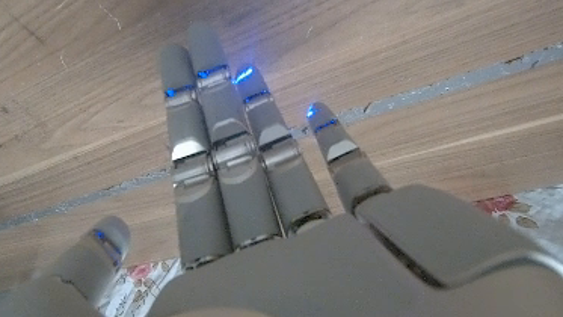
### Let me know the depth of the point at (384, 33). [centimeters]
25.0 centimeters from the camera.

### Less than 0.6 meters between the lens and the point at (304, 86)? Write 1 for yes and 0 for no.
1

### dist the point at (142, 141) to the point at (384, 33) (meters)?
Best guess: 0.235 meters.

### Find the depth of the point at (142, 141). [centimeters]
About 32.6 centimeters.

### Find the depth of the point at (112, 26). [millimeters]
Roughly 219 millimeters from the viewpoint.

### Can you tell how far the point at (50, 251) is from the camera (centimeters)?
Depth: 56.0 centimeters.

